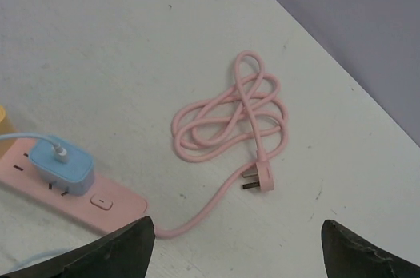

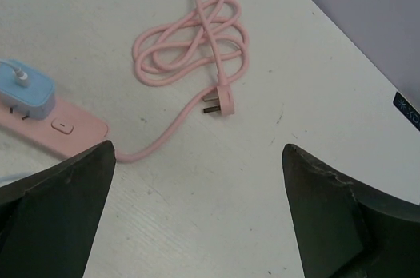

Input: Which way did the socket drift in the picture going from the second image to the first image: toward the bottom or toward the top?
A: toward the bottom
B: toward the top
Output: A: toward the bottom
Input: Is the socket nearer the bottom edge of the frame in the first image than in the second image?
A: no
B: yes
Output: B: yes
